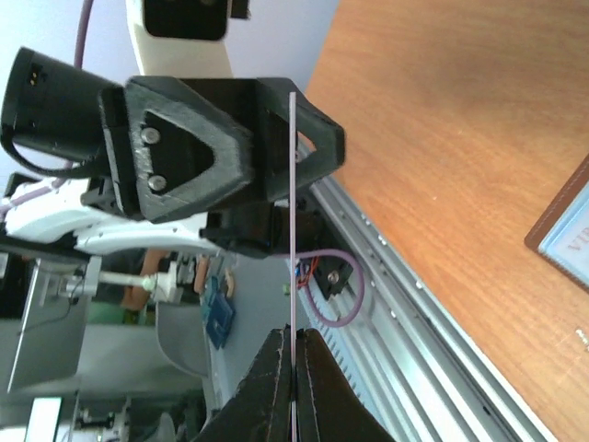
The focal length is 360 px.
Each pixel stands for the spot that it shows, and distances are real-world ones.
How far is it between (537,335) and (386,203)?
19.1cm

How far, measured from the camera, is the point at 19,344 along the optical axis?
784 millimetres

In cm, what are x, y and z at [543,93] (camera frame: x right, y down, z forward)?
(17.6, -8.7, 25.0)

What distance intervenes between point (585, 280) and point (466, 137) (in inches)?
5.81

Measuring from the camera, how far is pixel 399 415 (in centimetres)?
31.9

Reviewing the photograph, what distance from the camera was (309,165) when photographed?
0.523 feet

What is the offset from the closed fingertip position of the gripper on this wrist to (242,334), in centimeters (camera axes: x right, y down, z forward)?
(-9.8, 19.7, 62.2)

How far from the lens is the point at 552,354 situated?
220mm

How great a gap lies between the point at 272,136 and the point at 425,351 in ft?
0.77

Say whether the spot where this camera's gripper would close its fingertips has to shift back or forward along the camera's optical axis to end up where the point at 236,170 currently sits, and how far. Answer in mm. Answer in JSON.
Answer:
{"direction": "forward", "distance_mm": 22}

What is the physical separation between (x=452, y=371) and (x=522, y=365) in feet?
0.20

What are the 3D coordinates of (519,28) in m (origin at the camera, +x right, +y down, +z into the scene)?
(0.175, -0.146, 0.275)

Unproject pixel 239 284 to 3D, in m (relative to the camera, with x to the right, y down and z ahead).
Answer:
(-0.112, 0.141, 0.778)

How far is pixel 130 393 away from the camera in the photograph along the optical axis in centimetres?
317.3

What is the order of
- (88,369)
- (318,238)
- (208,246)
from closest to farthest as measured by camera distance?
1. (208,246)
2. (318,238)
3. (88,369)

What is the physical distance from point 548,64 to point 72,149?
325mm

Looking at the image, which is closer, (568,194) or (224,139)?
(224,139)

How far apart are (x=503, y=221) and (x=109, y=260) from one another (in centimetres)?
131.7

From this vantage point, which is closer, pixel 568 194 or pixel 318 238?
pixel 568 194

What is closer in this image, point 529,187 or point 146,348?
point 529,187

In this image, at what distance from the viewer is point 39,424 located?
293.8 centimetres

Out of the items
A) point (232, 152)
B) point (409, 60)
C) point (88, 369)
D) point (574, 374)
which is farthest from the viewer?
point (88, 369)

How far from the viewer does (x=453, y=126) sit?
0.32 metres

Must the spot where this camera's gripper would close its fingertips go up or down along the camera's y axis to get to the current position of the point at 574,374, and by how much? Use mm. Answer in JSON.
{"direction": "down", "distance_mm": 57}

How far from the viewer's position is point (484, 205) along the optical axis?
0.28 m

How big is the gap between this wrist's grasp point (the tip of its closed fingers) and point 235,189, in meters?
0.06

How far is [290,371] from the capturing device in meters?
0.07
